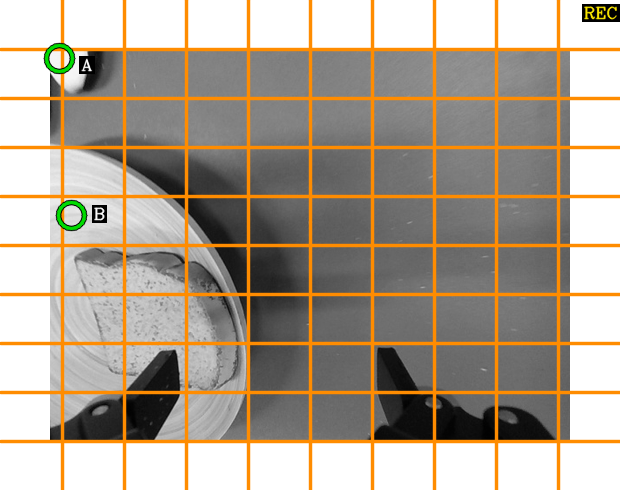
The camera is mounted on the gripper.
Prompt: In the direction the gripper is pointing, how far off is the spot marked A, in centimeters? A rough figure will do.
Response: approximately 11 centimetres

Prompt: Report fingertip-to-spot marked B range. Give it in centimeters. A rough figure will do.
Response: approximately 23 centimetres

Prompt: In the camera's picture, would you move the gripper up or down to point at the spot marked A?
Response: up

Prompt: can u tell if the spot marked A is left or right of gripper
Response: left

